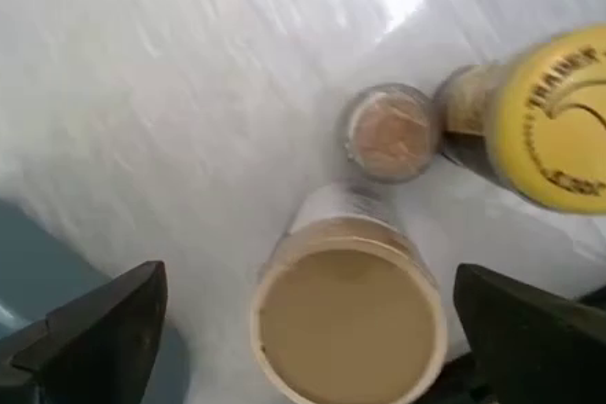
Any idea how wide the little grey-topped jar at [389, 133] is? A rough figure will do. ~4 centimetres
Determine whether the yellow-lidded jar at [588, 111] or the tan-lidded jar at [348, 323] is closer to the camera. the yellow-lidded jar
